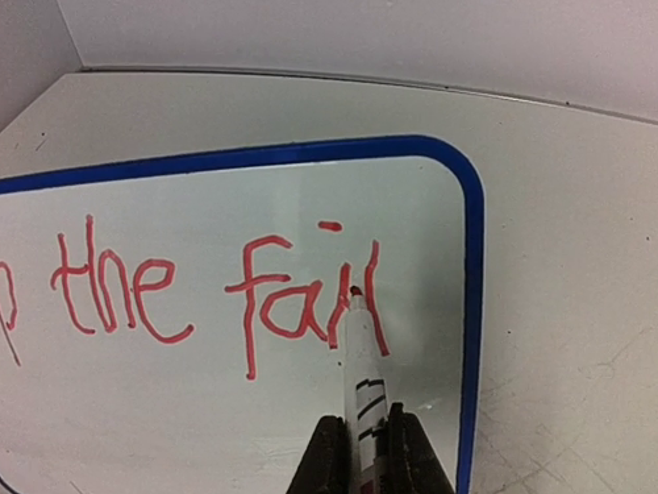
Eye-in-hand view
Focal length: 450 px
Query: Q: in the tool frame, how should the end effector translate to align with the marker @ (x=367, y=409), in mm? Answer in JSON. Count left and up as positive.
Result: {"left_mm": 2, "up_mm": 11}
Query: Tell me which way, left or right, the TCP should go for the whiteboard @ (x=128, y=389). Answer in JSON.
Result: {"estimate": "left"}
Query: how much further forward from the jaw tips to the whiteboard @ (x=128, y=389)
Answer in mm. Answer in JSON.
Result: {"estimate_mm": 50}
